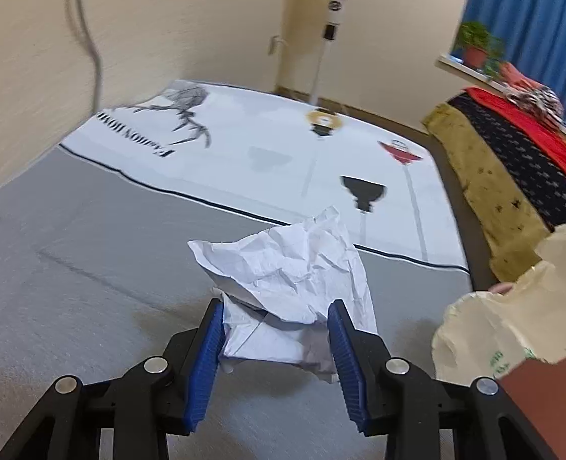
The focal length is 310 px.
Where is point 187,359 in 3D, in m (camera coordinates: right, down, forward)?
(-0.028, 0.038, 0.081)

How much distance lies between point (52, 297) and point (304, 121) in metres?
0.420

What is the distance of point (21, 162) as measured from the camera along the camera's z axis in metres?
0.233

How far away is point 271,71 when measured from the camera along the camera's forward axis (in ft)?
4.099

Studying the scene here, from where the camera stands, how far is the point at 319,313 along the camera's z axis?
0.125 meters

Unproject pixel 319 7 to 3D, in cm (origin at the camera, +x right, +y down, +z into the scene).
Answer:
(17.5, -103.0, 116.1)

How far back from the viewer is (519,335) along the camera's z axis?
0.130m

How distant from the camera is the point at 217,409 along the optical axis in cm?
15.2

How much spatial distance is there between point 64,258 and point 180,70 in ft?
1.487

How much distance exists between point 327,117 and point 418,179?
0.183 meters

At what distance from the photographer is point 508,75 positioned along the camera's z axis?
1365 millimetres

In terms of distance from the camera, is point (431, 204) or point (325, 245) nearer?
point (325, 245)

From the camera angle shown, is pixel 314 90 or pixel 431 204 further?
pixel 314 90

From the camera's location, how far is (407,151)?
47.0 centimetres

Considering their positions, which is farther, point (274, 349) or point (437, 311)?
point (437, 311)

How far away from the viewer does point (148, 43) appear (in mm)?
378

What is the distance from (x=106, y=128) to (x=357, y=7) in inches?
51.41

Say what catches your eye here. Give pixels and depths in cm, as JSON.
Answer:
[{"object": "grey table cover", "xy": [26, 304], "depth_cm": 16.0}, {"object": "crumpled white paper", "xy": [293, 289], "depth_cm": 13.2}]
